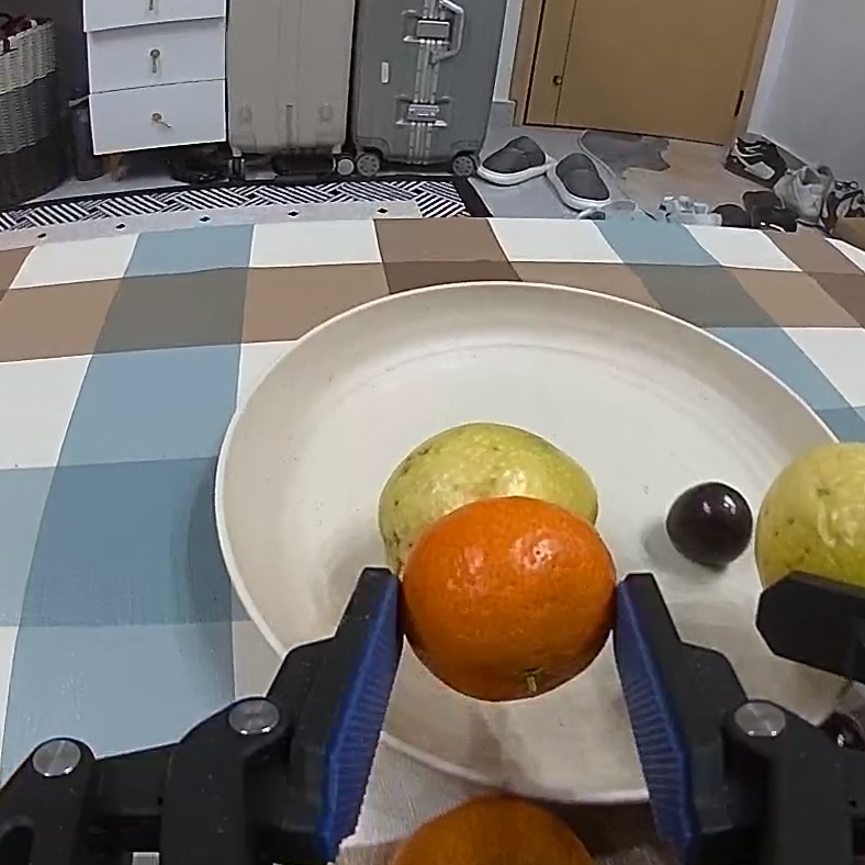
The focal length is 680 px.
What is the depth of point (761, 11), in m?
1.988
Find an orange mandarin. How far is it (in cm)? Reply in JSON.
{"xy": [510, 596], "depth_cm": 11.0}
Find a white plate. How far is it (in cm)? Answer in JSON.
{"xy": [527, 341], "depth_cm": 26.4}
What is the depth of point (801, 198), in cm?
174.4
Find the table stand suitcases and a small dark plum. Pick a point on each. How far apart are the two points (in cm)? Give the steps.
Table stand suitcases: at (373, 23), depth ≈ 134.2 cm
Small dark plum: at (708, 525), depth ≈ 18.7 cm
Difference across the image ≈ 99.0 cm
Depth difference = 134.2 - 18.7 = 115.5 cm
Straight-line distance = √(difference across the image² + depth difference²) = √(99.0² + 115.5²) = 152.1 cm
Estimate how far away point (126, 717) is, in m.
0.136
